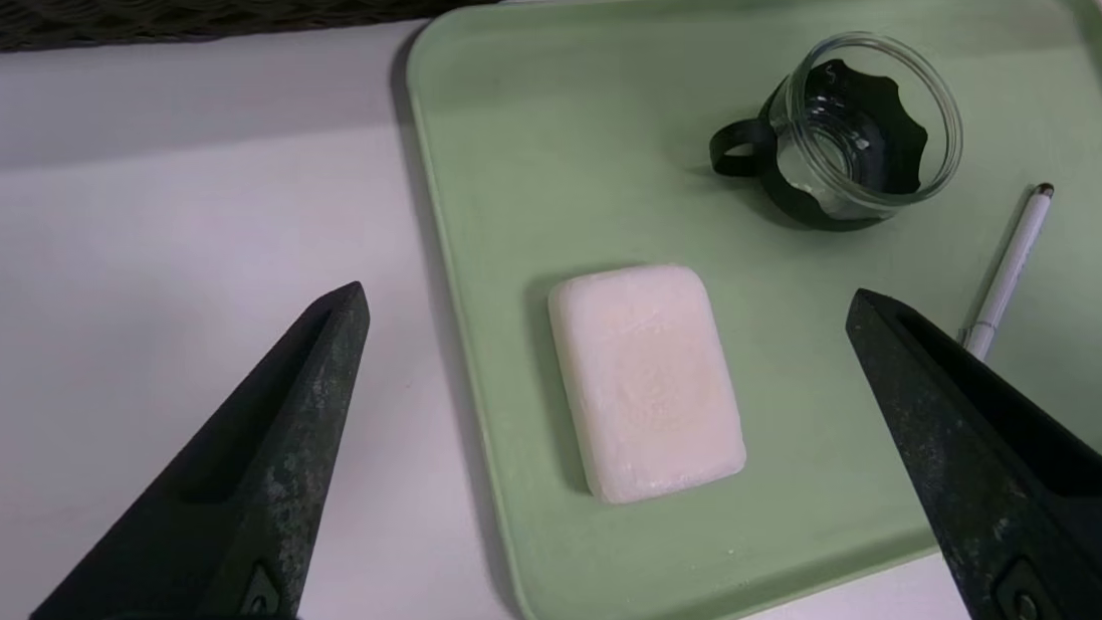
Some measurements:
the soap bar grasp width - 6 cm.
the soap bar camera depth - 24 cm.
